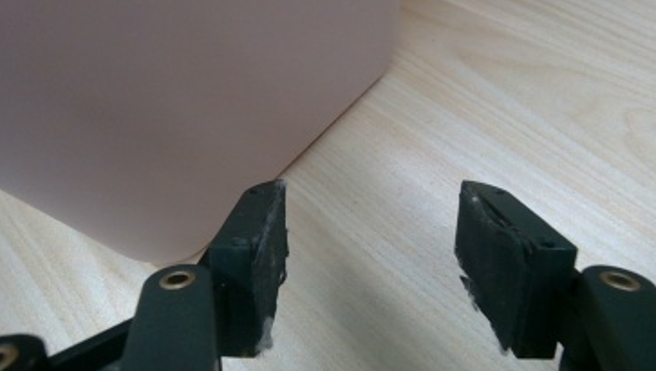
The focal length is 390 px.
Prompt: Depth-wise, the surface at column 477, row 190 or the surface at column 149, row 203: which comes first?
Response: surface at column 477, row 190

Prompt: Depth of the surface at column 331, row 199 minus depth of the surface at column 579, row 333, in cm? Number only.
Response: 9.3

Prompt: Between the surface at column 543, row 105 and the surface at column 121, row 216, how far is it, in cm? Number only.
Response: 16.9

